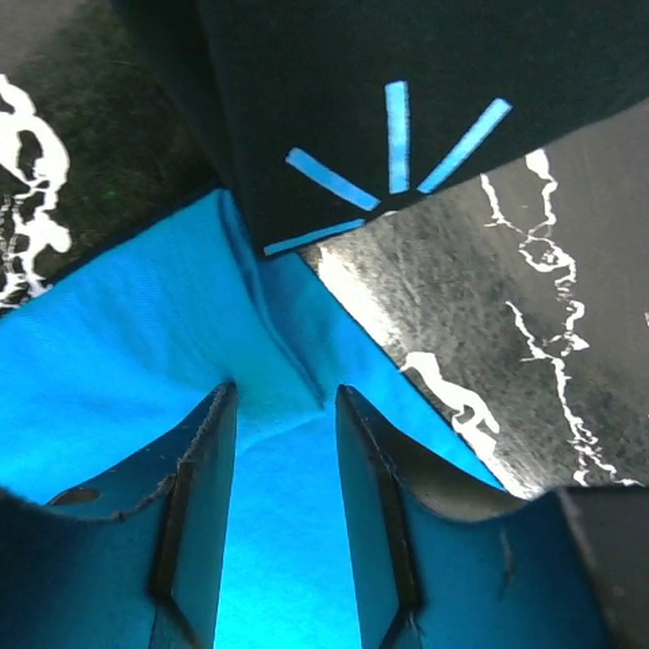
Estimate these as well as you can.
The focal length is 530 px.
Along the tool axis, the black t-shirt at (394, 54) sits beyond the tool tip by 6 mm.
To line up with the black t-shirt at (394, 54), the gripper must shift right.
